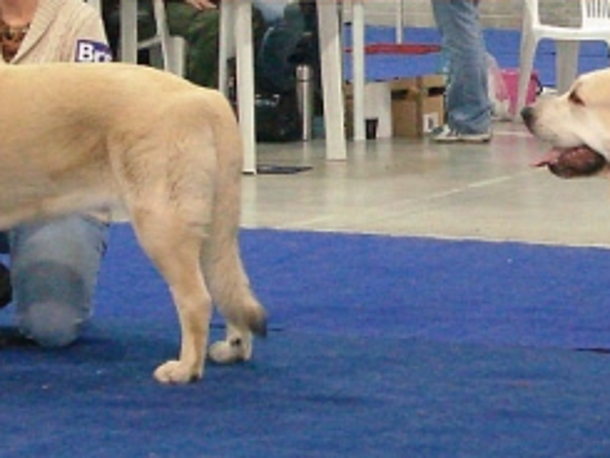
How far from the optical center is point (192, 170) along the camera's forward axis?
5.74 m

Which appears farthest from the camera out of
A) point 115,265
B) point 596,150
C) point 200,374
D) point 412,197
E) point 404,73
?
point 404,73

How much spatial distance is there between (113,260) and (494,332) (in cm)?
172

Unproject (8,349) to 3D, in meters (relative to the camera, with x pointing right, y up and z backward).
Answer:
(-0.80, -0.33, -6.30)

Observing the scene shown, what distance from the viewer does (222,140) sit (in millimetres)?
5814

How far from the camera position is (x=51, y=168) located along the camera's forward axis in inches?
232

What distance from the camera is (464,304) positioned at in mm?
6703

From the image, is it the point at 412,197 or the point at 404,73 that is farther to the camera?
the point at 404,73

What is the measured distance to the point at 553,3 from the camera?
54.0 feet

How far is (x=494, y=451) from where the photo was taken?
198 inches

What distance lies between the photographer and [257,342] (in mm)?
6205

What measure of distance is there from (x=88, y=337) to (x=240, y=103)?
3367mm

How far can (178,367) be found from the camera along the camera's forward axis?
580 cm

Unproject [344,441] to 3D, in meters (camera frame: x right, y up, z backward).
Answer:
(0.09, -0.47, -5.15)

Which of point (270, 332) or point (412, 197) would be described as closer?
point (270, 332)

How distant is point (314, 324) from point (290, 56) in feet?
13.6

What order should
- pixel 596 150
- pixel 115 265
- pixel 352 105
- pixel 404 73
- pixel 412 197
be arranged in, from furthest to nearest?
pixel 404 73 > pixel 352 105 > pixel 412 197 > pixel 115 265 > pixel 596 150

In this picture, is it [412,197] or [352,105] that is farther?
[352,105]

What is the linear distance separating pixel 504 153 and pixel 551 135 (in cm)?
542

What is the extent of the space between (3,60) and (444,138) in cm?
424

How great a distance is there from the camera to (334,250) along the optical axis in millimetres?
7697

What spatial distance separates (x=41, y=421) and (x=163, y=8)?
16.4 ft

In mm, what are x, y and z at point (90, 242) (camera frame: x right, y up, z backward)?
(-583, -37, -6345)
